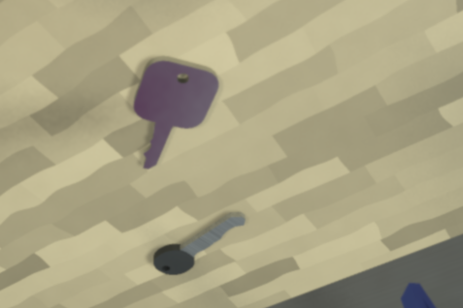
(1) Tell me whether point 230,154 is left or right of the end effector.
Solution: right
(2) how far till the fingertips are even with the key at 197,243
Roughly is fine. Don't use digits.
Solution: seven centimetres
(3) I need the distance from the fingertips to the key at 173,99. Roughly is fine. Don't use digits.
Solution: seven centimetres
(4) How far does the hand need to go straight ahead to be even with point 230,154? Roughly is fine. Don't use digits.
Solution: eight centimetres
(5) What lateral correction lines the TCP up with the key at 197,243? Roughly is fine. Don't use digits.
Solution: right: one centimetre
